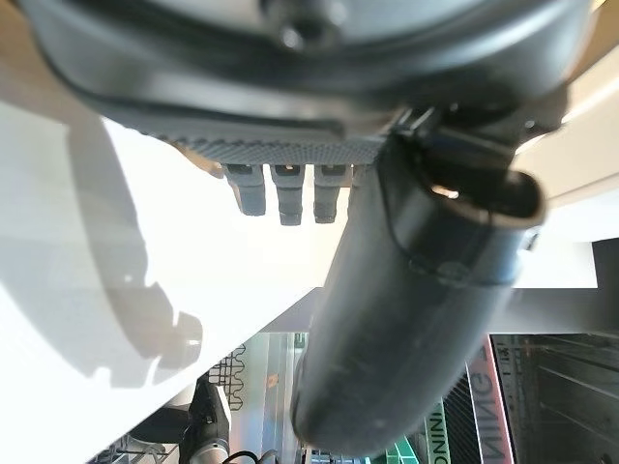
Input: Of pixel (9, 58) and pixel (80, 398), which one is farther from the camera? Answer in JSON.
Output: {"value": "pixel (80, 398)"}
Input: Depth to pixel (363, 147), please. (Unit: meters) Answer in JSON.
Output: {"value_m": 0.063}
Input: Say which is more distant from the camera: pixel (229, 150) or pixel (298, 40). Answer in JSON.
Output: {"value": "pixel (229, 150)"}
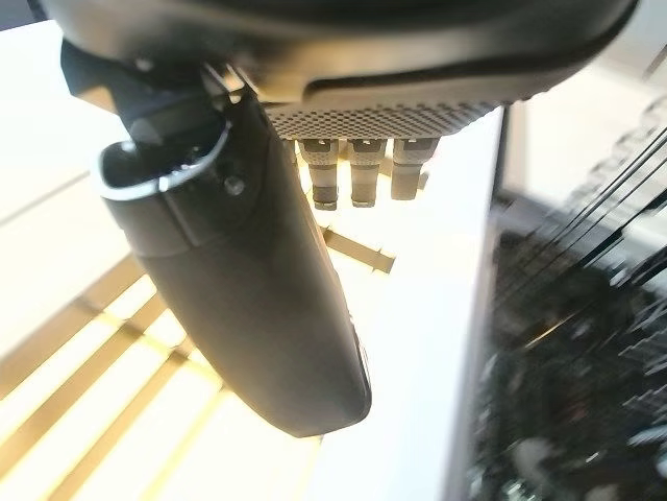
Input: Of pixel (156, 162) and pixel (303, 354), which one is farther from the camera? Answer in JSON.
Output: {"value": "pixel (303, 354)"}
Input: Depth to pixel (331, 359), please. (Unit: meters) Answer in JSON.
Output: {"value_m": 0.077}
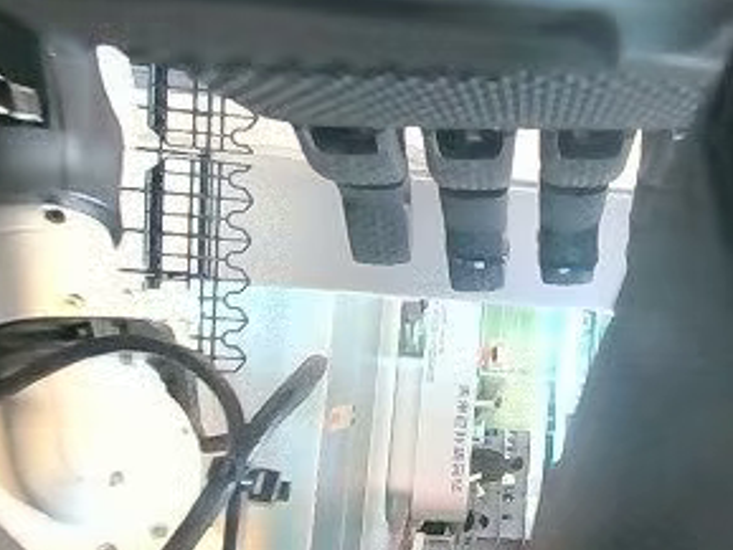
Input: Depth to pixel (69, 422), please. (Unit: meters) Answer in JSON.
Output: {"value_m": 0.290}
